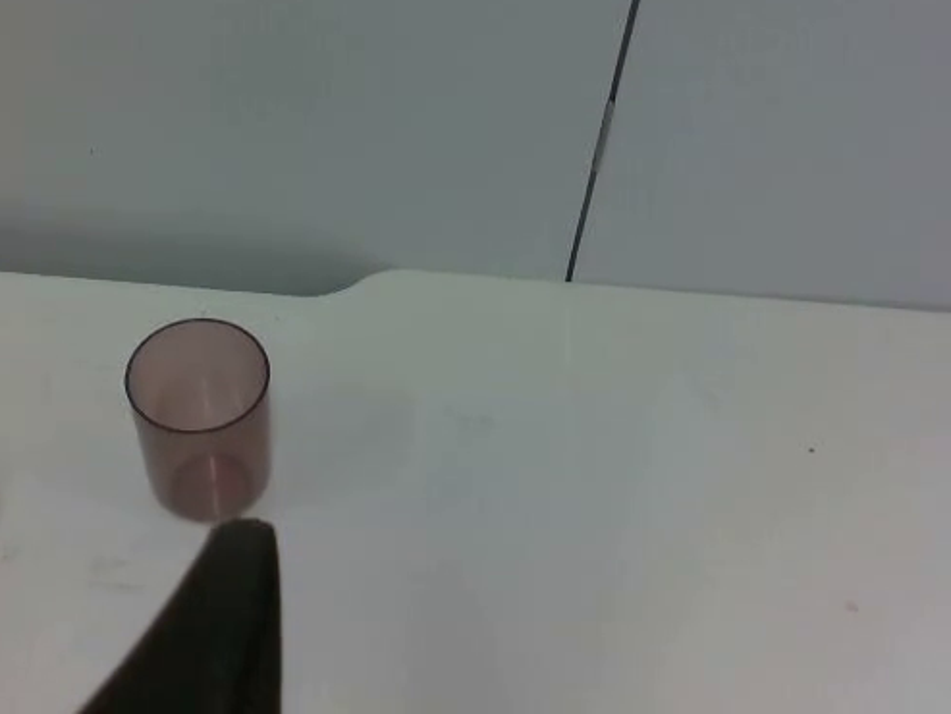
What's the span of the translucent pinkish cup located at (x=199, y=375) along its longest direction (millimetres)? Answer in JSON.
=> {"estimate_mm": 107}
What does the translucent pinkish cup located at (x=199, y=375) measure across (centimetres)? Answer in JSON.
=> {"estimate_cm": 6.2}
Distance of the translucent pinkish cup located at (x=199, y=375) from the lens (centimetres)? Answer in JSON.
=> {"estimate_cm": 60.6}
